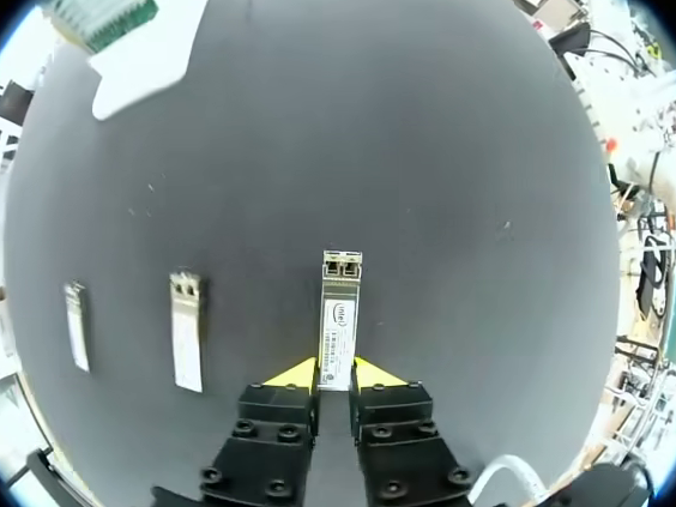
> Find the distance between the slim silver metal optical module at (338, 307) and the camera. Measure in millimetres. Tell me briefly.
97 millimeters or so.
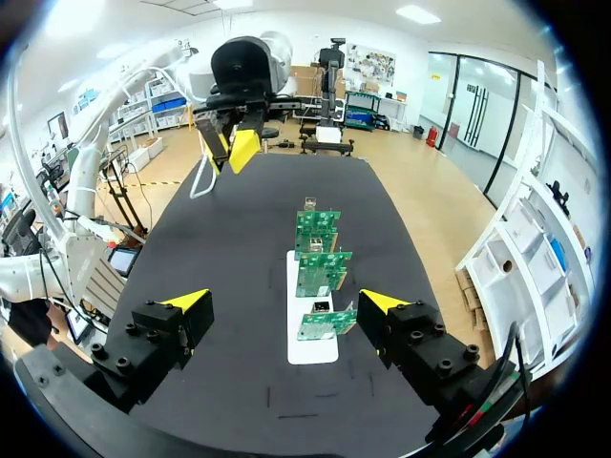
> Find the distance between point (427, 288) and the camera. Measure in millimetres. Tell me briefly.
351 millimeters or so.
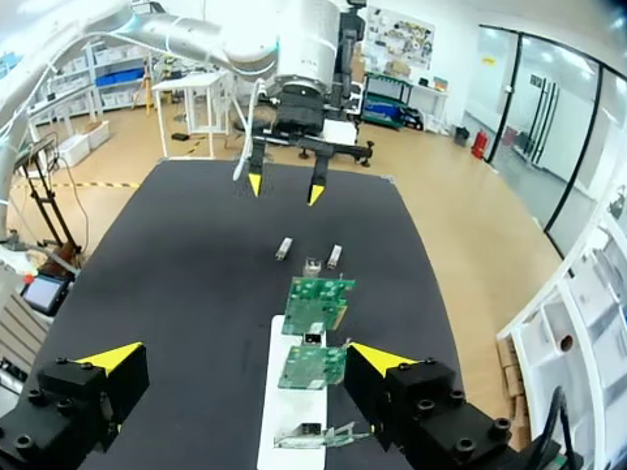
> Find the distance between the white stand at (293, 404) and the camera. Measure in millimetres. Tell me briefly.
298 millimeters or so.
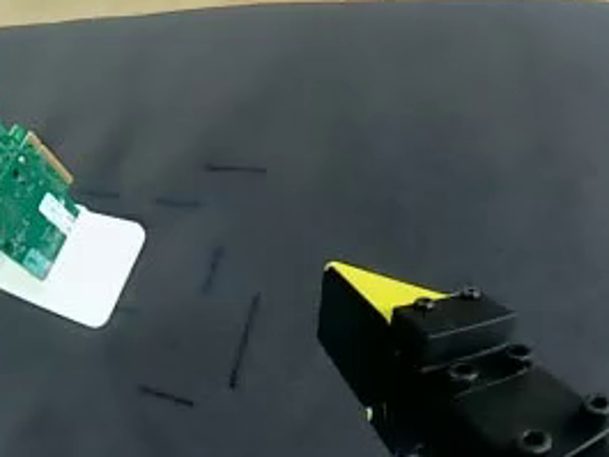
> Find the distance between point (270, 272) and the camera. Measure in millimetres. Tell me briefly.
296 millimeters or so.
